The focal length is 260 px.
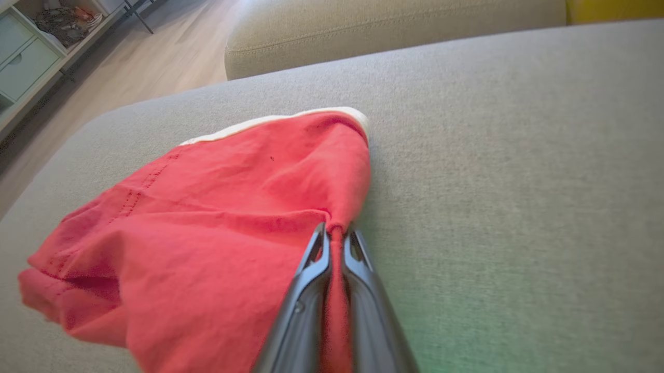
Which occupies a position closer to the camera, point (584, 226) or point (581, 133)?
point (584, 226)

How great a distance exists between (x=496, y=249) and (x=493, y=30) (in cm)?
35.6

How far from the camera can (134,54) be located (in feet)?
5.278

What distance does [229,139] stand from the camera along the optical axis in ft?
0.550

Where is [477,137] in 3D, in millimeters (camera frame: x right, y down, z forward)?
(92, -30, 163)

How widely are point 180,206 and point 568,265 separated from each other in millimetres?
193

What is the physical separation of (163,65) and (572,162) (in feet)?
5.735

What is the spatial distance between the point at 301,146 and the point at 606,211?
15.8 cm

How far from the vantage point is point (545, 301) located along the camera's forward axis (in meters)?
0.109

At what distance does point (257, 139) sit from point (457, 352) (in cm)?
15.0

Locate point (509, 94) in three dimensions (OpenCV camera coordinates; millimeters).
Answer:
(124, -64, 178)

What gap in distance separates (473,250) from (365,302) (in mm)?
88

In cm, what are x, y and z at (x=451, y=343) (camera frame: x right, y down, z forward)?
(5.2, 6.9, 11.1)

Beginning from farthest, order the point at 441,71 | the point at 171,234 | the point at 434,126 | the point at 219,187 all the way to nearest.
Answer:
1. the point at 441,71
2. the point at 434,126
3. the point at 219,187
4. the point at 171,234

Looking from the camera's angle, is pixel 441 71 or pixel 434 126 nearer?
pixel 434 126

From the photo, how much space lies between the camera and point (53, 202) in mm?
278

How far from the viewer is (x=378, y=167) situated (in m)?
0.171

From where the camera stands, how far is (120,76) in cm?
147.9

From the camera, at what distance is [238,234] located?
0.383ft

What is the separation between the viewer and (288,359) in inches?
2.12

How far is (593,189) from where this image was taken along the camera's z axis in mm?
128

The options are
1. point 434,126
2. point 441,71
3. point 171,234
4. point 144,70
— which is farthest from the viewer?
point 144,70

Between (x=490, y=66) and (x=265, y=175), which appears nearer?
(x=265, y=175)
